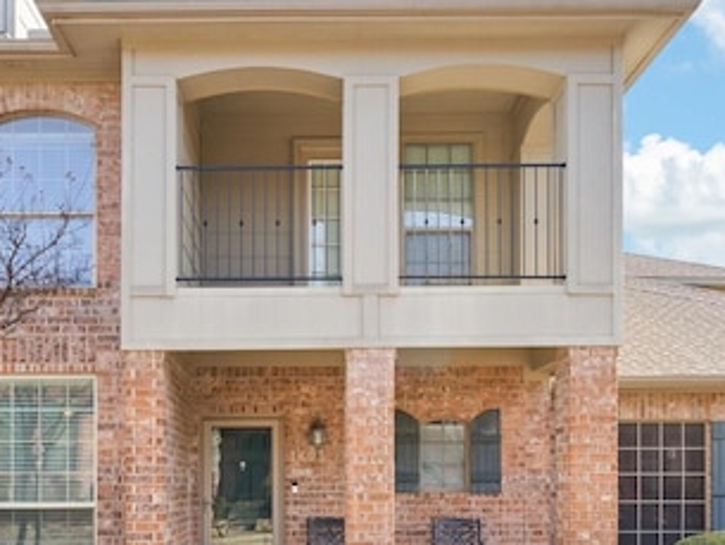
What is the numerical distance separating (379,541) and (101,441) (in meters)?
3.02

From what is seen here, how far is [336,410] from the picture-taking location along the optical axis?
10.8 metres

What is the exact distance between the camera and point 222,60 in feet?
29.4

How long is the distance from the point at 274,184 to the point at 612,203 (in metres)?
3.83

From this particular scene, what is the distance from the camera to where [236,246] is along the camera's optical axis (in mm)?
10803

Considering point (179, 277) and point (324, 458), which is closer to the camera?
point (179, 277)

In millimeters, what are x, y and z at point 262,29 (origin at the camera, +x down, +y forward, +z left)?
(-2193, 8842, 926)

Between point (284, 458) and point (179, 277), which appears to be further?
point (284, 458)

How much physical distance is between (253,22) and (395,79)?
1.40 meters

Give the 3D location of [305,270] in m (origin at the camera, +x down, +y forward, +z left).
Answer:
(-0.02, 10.86, 0.66)

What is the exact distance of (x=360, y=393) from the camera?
8.68 meters

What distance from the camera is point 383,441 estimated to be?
8.63m

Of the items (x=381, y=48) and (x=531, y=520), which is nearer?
(x=381, y=48)

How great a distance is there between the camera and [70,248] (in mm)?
9518

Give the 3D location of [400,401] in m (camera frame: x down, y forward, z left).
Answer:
(1.48, 10.89, -0.43)

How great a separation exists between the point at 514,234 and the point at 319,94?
9.33ft

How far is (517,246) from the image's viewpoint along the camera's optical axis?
422 inches

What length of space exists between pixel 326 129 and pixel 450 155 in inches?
58.0

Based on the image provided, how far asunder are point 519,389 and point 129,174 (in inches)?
197

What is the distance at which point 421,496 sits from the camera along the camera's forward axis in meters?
10.8

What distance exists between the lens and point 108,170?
31.4ft
